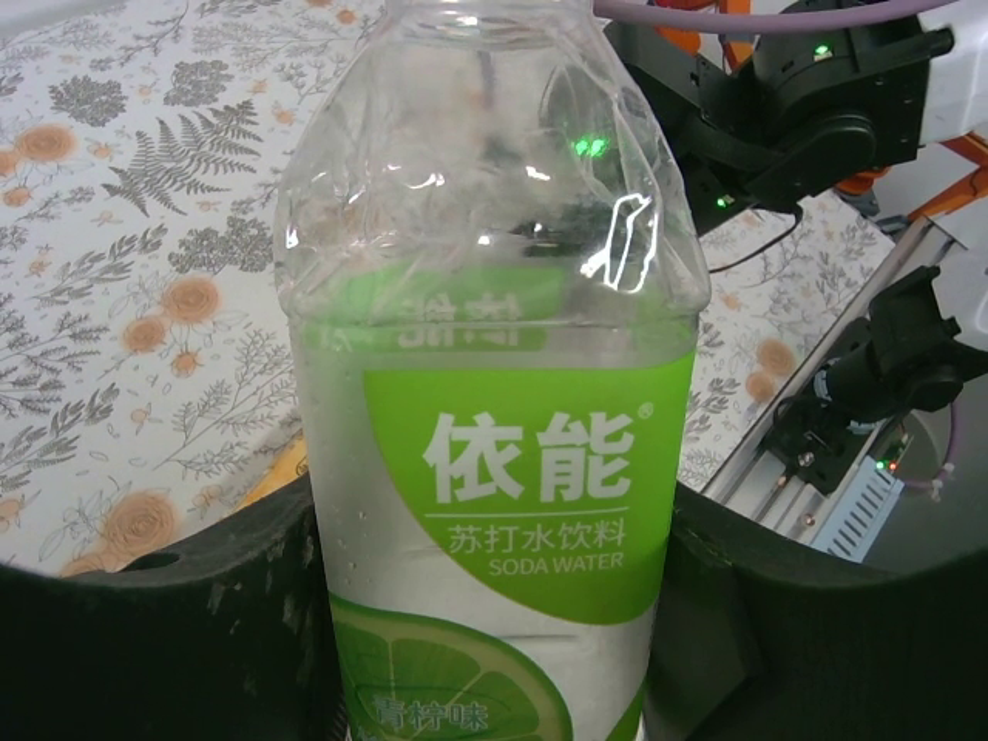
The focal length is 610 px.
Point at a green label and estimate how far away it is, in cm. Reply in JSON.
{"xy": [536, 471], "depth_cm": 7.5}
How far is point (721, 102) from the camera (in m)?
0.299
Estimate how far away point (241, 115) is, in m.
0.553
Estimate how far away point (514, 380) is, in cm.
7.1
